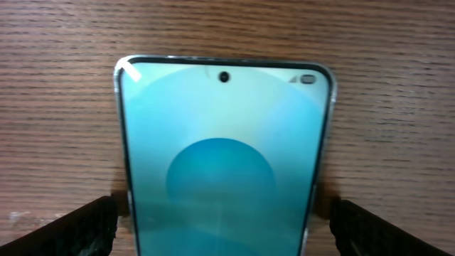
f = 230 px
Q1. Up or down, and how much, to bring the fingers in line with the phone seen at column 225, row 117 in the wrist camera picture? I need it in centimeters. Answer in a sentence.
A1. On the wrist cam picture, the phone seen at column 225, row 117 is away from where the fingers aim, vertically, by 3.8 cm up.

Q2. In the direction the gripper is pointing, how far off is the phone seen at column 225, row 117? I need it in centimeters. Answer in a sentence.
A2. Projected onto the approach axis, the distance from the fingertips to the phone seen at column 225, row 117 comes to 0.7 cm.

